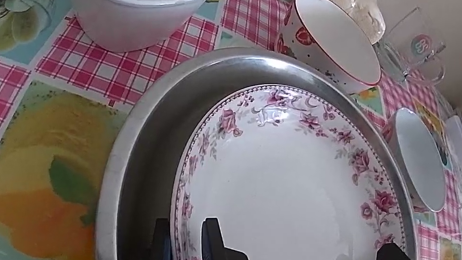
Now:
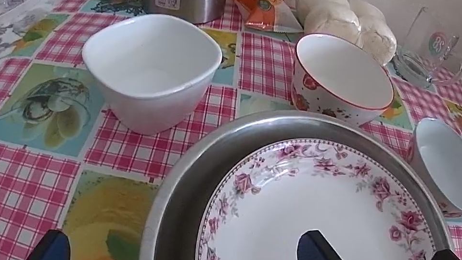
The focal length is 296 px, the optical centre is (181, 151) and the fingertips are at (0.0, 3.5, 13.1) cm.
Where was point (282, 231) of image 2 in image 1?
[258, 186]
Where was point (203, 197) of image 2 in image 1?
[178, 130]
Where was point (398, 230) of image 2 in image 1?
[369, 209]
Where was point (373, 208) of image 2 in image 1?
[349, 179]
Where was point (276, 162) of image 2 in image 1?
[264, 106]
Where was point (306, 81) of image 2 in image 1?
[300, 34]
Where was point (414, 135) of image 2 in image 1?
[390, 120]
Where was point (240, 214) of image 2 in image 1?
[218, 157]
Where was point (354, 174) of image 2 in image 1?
[337, 139]
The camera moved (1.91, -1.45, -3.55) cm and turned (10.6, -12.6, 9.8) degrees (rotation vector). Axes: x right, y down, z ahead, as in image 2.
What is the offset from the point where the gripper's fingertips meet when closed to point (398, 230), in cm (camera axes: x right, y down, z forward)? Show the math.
In image 1: (369, 209)
Lens distortion: too large to triangulate
Depth ≈ 17.7 cm
Right of the camera ≈ 16.7 cm
Down from the camera ≈ 6.1 cm
Offset = (right, down, depth) − fingertips = (16.7, 6.1, 17.7) − (0.0, 3.5, 13.1) = (16.7, 2.6, 4.6) cm
Between the fingers? no
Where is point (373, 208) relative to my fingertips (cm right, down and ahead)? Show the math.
In image 1: (349, 179)
Lens distortion: too large to triangulate
Depth ≈ 19.3 cm
Right of the camera ≈ 15.0 cm
Down from the camera ≈ 4.4 cm
Offset = (right, down, depth) − fingertips = (15.0, 4.4, 19.3) − (0.0, 3.5, 13.1) = (15.0, 0.9, 6.2) cm
Between the fingers? no
